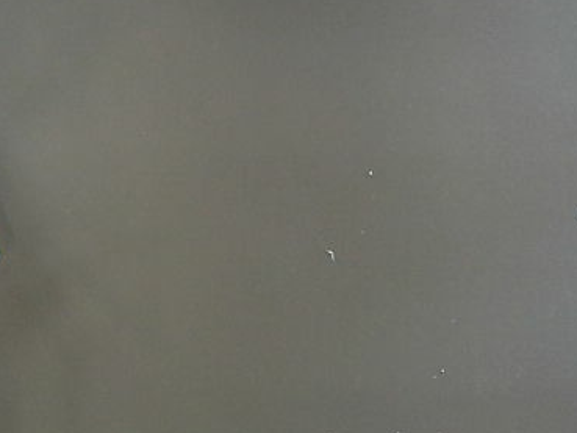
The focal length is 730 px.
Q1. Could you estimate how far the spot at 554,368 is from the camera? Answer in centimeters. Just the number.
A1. 47.7

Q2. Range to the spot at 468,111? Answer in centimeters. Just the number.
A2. 51.6

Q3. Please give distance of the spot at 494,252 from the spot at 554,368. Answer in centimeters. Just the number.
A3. 8.3

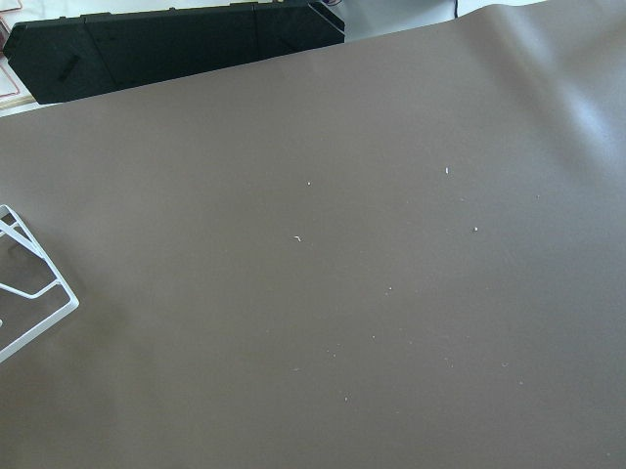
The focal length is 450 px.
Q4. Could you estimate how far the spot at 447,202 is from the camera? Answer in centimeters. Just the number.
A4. 46.8

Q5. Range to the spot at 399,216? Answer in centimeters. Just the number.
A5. 46.0

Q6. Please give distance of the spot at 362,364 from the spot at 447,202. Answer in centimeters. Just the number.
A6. 18.8

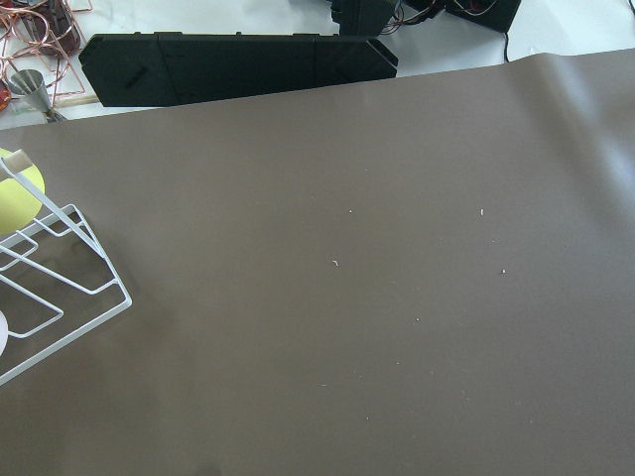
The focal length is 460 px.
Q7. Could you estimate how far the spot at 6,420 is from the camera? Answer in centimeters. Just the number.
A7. 41.5

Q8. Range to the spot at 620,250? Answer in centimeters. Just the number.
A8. 50.5

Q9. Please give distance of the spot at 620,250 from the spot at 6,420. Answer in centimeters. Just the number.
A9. 63.9

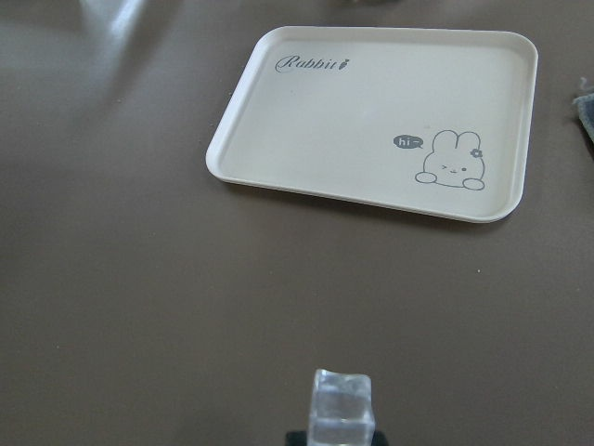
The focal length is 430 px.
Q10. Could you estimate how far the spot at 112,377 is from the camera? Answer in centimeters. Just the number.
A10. 38.2

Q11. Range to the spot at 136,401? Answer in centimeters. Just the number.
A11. 36.7

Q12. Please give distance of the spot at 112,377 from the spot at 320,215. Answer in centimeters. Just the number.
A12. 23.8

